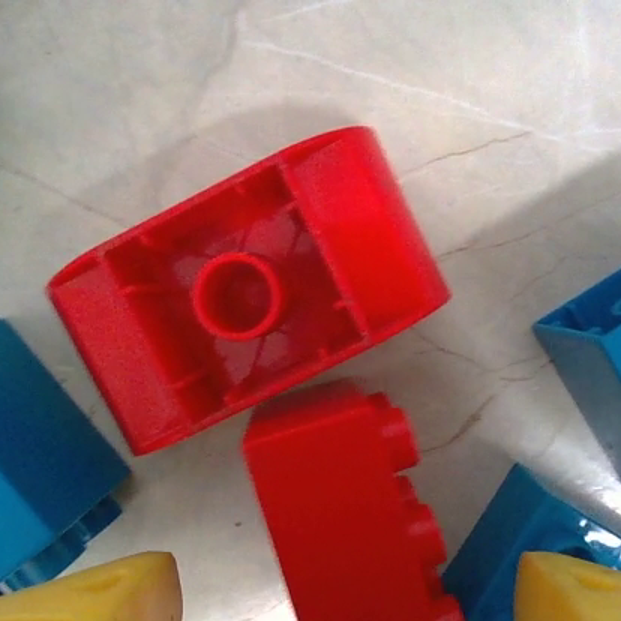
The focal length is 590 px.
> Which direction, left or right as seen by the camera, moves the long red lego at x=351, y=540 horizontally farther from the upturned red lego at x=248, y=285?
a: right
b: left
a
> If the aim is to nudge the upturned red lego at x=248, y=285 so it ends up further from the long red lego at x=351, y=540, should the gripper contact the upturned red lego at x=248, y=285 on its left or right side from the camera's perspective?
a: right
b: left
a
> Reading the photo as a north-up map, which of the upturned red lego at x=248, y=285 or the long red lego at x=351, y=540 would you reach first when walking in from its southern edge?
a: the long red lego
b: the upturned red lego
a
